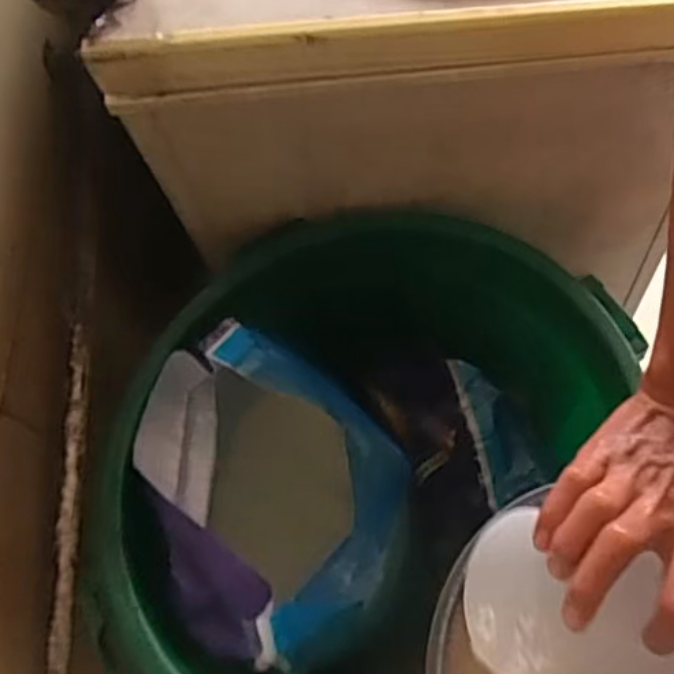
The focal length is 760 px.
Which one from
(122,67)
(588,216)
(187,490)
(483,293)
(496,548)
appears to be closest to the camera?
(496,548)

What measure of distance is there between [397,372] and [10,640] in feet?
1.603

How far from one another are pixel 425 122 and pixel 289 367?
0.258 meters

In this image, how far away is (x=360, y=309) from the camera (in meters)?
1.007

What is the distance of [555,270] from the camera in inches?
30.92

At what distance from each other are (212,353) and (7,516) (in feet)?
0.680

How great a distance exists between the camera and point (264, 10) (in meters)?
0.612

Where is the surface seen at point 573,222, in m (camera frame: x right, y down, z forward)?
(0.290, -0.140, 0.902)

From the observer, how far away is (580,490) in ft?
1.418

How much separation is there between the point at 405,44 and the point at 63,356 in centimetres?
43.2

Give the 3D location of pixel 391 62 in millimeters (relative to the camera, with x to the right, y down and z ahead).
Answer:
(45, -233, 626)

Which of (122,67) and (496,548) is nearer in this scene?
(496,548)

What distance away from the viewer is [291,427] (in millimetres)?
928

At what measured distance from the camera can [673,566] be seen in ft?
1.354

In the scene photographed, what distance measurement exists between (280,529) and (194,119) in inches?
17.62

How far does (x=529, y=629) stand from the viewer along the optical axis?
445mm

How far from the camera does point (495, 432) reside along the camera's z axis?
0.944m

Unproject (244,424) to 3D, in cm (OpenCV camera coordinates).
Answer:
(-9.7, 9.1, 92.2)

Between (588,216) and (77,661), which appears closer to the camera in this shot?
(588,216)

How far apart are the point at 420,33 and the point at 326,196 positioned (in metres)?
0.243

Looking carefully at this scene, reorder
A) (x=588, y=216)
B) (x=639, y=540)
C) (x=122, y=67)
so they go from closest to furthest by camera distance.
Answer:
1. (x=639, y=540)
2. (x=122, y=67)
3. (x=588, y=216)

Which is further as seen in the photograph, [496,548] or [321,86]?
[321,86]

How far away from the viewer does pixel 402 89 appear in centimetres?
65.3
